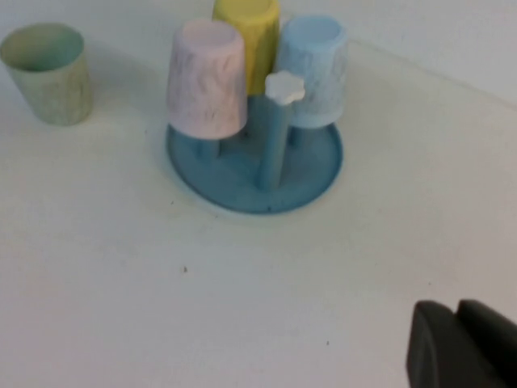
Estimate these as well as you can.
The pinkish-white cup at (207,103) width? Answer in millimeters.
66 millimeters
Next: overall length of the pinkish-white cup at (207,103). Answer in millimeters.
100 millimeters
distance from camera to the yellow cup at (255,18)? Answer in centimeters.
43.3 centimeters
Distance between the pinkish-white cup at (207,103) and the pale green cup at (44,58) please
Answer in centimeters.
20.9 centimeters
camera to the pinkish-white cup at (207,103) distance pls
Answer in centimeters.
41.5 centimeters
